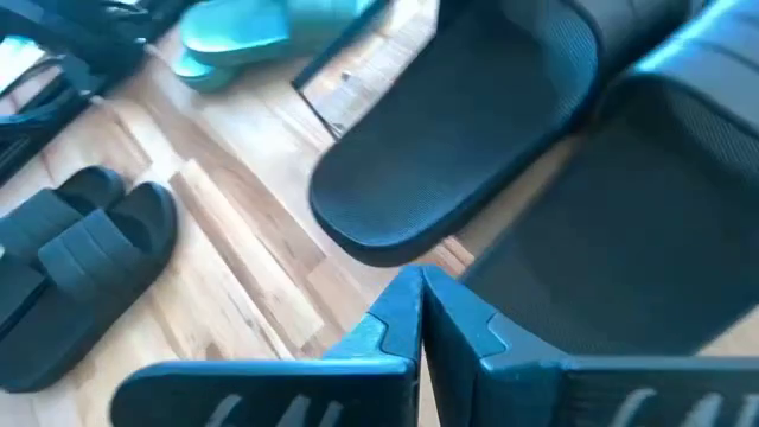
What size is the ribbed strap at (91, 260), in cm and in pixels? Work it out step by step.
Actual size ≈ 10.0 cm
Endpoints: (64, 231), (124, 297)
Size in pixels = √((124 - 64)² + (297 - 231)²) = 89 px
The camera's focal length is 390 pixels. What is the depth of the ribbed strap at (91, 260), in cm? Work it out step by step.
Depth = focal length · actual size / size in pixels = 390 · 10.0 / 89 = 43.8 cm
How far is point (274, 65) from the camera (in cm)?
50.8
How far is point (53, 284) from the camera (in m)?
0.446
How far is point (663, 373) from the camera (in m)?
0.035
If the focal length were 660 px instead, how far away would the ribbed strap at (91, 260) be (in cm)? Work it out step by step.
Depth = focal length · actual size / size in pixels = 660 · 10.0 / 89 = 74.2 cm
